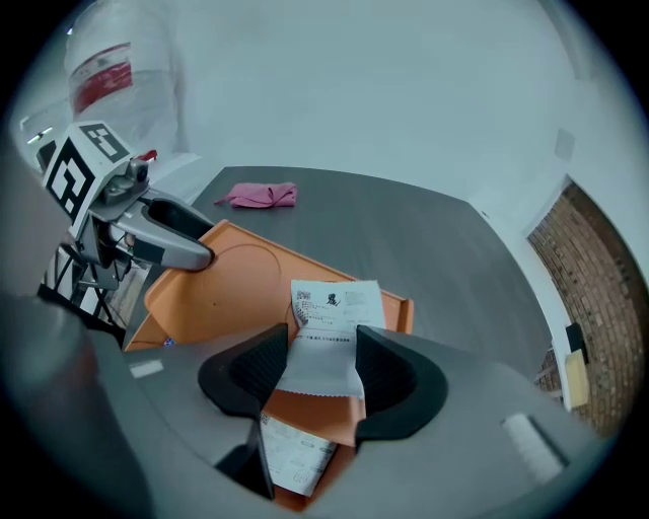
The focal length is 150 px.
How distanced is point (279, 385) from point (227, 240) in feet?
0.51

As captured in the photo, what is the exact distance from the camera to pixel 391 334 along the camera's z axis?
3.04 inches

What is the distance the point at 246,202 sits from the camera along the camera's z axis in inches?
11.99

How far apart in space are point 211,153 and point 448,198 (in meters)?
0.98

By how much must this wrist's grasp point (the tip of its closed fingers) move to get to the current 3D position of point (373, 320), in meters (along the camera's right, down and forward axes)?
(0.049, 0.003, 0.013)

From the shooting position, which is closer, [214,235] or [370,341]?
[370,341]

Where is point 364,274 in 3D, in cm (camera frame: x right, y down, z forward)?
(6.7, 3.3, 24.6)

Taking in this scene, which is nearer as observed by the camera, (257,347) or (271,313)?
(257,347)

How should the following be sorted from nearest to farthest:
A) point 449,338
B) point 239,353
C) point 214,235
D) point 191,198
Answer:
point 239,353 → point 214,235 → point 449,338 → point 191,198

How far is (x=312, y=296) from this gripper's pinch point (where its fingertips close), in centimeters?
2.8

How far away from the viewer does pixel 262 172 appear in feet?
1.42

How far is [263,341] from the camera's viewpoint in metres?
0.07

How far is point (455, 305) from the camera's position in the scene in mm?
228

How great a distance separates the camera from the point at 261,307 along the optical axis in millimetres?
126

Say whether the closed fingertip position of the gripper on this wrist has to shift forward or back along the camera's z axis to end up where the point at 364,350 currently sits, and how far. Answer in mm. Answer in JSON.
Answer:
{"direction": "back", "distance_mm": 24}

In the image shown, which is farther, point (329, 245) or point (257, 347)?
point (329, 245)

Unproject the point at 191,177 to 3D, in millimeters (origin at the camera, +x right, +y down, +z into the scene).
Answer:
(-348, -201, 303)

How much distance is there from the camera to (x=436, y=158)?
0.47 meters

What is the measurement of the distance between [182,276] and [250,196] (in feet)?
0.79

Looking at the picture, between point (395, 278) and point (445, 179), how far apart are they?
0.62 m

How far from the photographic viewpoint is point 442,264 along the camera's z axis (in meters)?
0.29

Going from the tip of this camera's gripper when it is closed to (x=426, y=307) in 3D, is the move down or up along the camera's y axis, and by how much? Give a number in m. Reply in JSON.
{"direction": "down", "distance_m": 0.036}

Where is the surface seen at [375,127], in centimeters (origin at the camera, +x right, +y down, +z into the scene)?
(16.7, -40.9, 39.5)

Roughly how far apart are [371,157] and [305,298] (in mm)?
549

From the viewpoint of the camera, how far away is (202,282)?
0.13 metres

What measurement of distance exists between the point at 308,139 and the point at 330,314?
517 millimetres

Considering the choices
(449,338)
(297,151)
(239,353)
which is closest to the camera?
(239,353)
